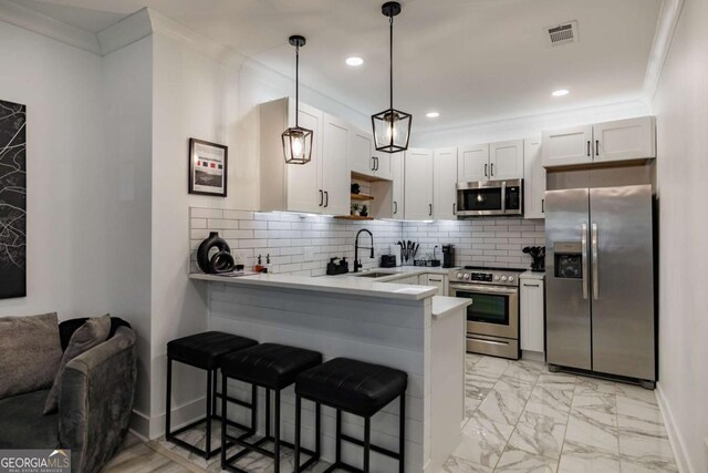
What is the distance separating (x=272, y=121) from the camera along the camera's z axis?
3342 millimetres

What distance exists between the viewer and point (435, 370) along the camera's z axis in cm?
220

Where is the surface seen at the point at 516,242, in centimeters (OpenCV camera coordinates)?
(204, 7, 499)

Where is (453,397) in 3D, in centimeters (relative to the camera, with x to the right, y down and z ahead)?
(61, 99, 245)

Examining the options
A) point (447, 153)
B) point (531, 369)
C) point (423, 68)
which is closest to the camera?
point (423, 68)

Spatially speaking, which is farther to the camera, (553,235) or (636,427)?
(553,235)

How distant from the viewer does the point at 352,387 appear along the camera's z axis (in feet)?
6.06

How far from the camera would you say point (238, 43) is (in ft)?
9.89

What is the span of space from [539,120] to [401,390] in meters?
4.03

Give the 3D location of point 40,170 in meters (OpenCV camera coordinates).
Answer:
(-2.10, -0.45, 2.66)

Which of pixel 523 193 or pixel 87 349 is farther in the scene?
pixel 523 193

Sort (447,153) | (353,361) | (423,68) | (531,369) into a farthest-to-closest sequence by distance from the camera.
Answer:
(447,153), (531,369), (423,68), (353,361)

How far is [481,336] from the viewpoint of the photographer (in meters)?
4.52

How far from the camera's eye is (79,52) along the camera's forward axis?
286cm

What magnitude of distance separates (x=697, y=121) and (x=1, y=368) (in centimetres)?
399

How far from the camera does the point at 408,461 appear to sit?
213 cm

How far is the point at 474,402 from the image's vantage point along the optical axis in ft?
10.6

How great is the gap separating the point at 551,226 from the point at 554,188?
0.90 metres

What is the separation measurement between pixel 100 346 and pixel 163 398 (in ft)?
2.41

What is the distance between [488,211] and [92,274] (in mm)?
4050

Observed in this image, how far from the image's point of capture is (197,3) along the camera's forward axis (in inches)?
97.7

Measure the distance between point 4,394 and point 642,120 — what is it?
532cm

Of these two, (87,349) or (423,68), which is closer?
(87,349)
